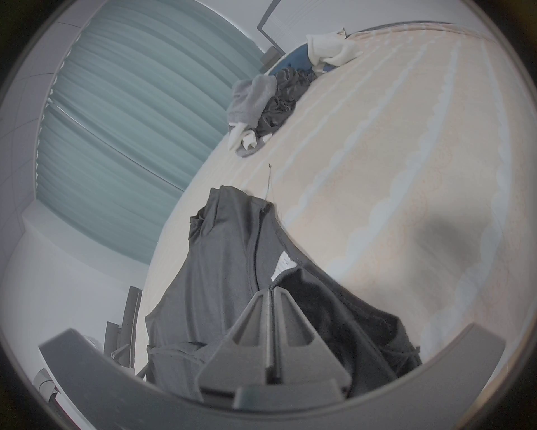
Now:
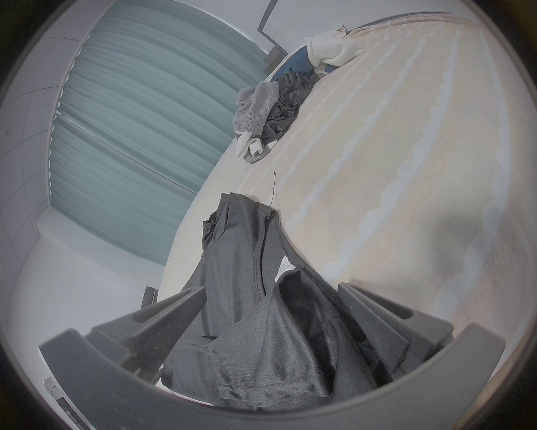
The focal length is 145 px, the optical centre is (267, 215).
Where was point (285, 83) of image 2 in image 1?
[282, 78]
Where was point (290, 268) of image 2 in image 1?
[290, 265]
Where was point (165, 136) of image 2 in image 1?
[155, 130]
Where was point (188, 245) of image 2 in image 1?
[174, 243]
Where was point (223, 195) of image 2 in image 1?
[213, 190]
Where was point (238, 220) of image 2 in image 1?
[228, 215]
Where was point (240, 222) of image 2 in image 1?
[231, 217]
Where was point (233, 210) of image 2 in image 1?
[224, 204]
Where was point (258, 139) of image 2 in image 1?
[252, 132]
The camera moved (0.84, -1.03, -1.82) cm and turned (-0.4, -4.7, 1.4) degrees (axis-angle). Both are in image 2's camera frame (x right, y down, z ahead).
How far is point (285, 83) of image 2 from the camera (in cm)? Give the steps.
In image 1: (282, 78)
Lens distortion: too large to triangulate
Depth: about 30.6 cm
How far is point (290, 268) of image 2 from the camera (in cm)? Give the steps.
In image 1: (290, 265)
Lens distortion: small
Corrected for the turn = (290, 265) rotated by (0.4, 4.7, -1.4) degrees = (304, 264)
Shift in x = 304 - 290 = 14 px
Pixels from centre = 304 - 267 = 37 px
Depth = (focal length * move right - pixels from centre * move ahead) / shift = (145 * 0.84 - 37 * (-1.82)) / 14 = (121.8 - (-67.34)) / 14 = 189.14 / 14 = 13.5 cm
